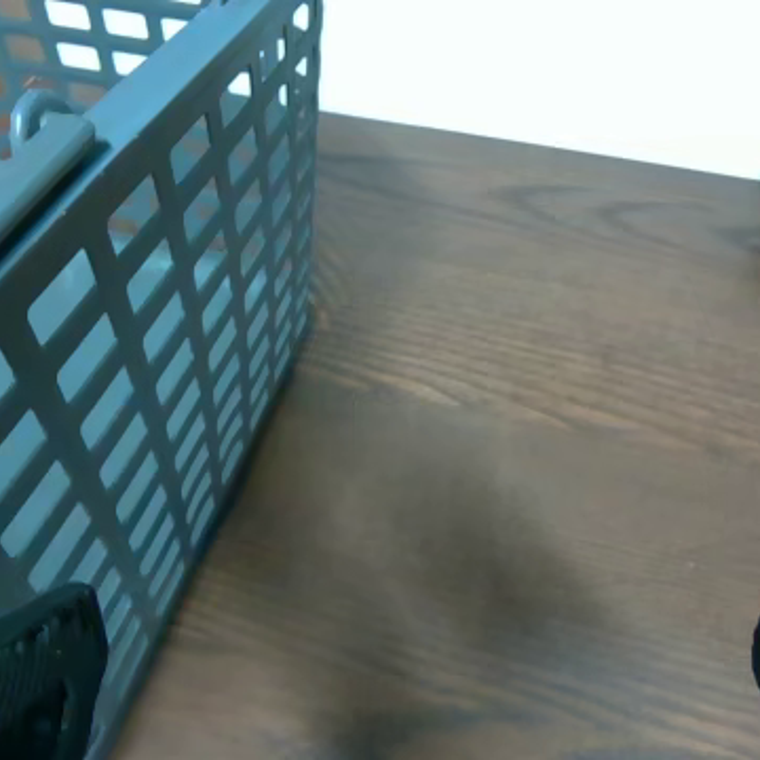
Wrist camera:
### Along the gripper's forward direction, how far do the fingertips have left to the grey basket at column 9, row 391? No need to be exact.
Approx. 7 centimeters.

### How far is the grey basket at column 9, row 391 laterally from where the fingertips are? No need to be exact.
Left 9 centimeters.

